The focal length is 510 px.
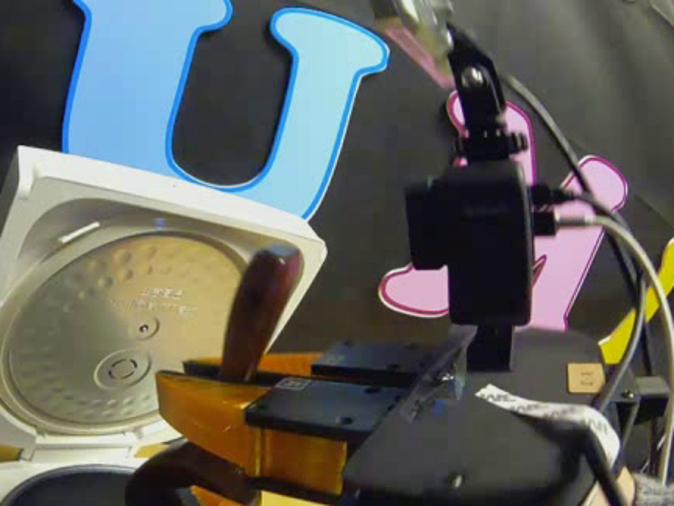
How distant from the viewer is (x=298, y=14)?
1.571ft

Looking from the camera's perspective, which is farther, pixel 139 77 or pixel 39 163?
pixel 139 77

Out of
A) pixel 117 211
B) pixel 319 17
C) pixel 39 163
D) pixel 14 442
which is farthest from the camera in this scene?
pixel 319 17

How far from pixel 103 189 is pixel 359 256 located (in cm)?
38.7

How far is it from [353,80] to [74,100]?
0.962ft

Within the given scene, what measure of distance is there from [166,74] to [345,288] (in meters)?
0.332

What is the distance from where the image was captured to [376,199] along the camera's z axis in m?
0.570

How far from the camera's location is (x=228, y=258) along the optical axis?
0.330 m

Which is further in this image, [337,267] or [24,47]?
[337,267]

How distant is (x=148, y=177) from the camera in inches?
11.12

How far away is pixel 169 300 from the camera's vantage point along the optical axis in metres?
0.318

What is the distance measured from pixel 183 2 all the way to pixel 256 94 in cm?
12.9

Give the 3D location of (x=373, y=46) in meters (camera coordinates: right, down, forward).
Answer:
(0.065, -0.246, 0.514)

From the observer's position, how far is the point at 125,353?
32.0 cm

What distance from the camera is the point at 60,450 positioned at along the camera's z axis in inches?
12.77

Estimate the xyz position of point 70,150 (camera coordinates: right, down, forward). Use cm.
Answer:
(-25.4, -12.0, 43.2)

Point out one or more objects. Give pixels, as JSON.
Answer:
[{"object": "wooden spoon", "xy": [258, 310]}]

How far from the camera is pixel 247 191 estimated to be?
51.1 cm
